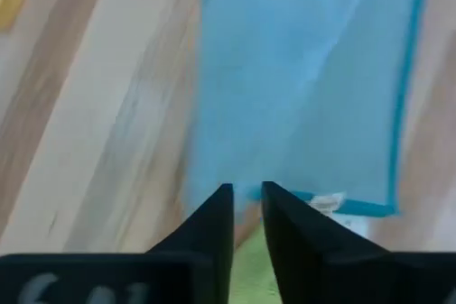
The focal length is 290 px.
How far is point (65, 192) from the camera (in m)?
0.21
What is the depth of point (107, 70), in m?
0.21
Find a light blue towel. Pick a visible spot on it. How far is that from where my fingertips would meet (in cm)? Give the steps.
Where the fingertips would meet: pixel (246, 196), depth: about 11.0 cm
Light blue towel: pixel (305, 48), depth: about 22.3 cm
Ahead = object depth - fingertip depth = 22.3 - 11.0 = 11.3 cm
Right of the fingertips: about 5.6 cm
Down from the fingertips: about -9.3 cm
Distance = sqrt(ahead^2 + right^2 + down^2) = sqrt(11.3^2 + 5.6^2 + (-9.3)^2) = 15.7 cm
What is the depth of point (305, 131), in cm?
22.4
